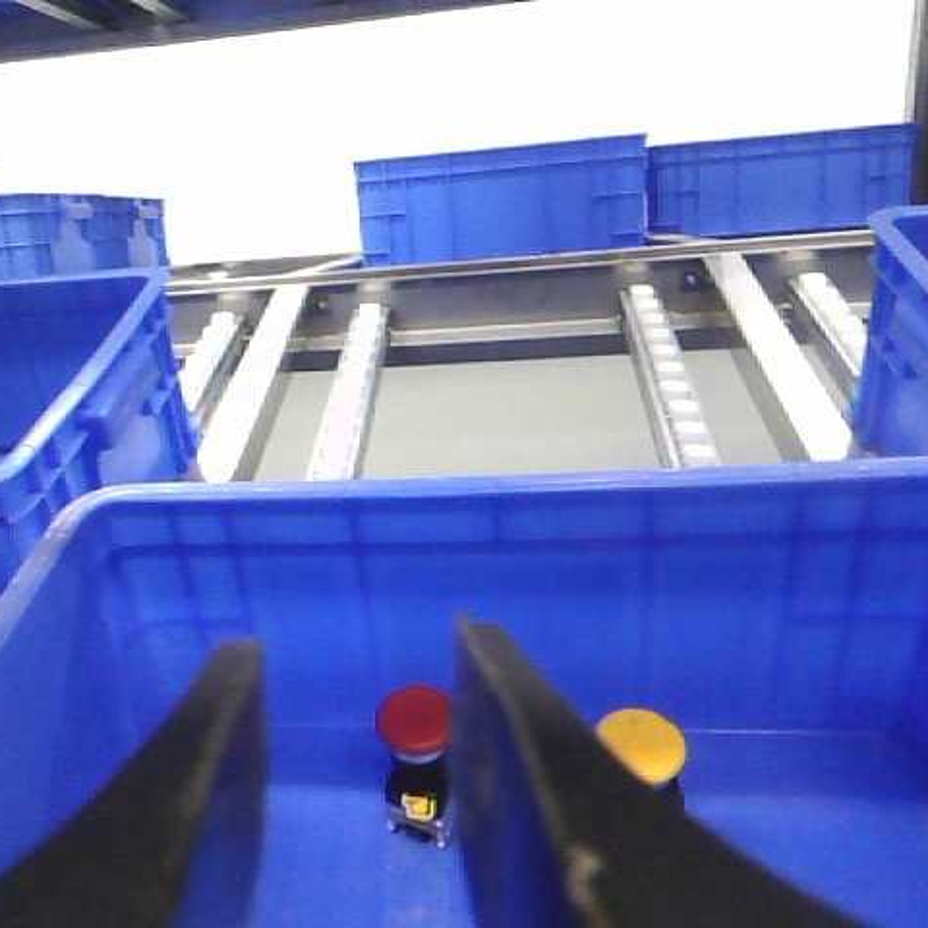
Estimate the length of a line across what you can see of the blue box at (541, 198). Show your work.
True span: about 42.2 cm
Edges: (361, 217), (642, 189)
Apparent span = sqrt((642 - 361)^2 + (217 - 189)^2) = 282 px
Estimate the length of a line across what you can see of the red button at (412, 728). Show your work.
True span: about 3.3 cm
Edges: (412, 685), (412, 753)
Apparent span = 753 - 685 = 68 px
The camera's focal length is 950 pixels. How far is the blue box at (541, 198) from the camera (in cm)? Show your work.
Depth = focal length * true span / apparent span = 950 * 42.2 / 282 = 142.2 cm
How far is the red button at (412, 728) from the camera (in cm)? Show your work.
Depth = focal length * true span / apparent span = 950 * 3.3 / 68 = 46.1 cm
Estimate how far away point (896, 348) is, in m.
0.642
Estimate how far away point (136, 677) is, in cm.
51.9
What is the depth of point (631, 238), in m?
1.445
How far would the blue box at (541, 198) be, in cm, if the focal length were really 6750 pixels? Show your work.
Depth = focal length * true span / apparent span = 6750 * 42.2 / 282 = 1010.1 cm
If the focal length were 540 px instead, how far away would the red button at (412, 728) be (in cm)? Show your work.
Depth = focal length * true span / apparent span = 540 * 3.3 / 68 = 26.2 cm
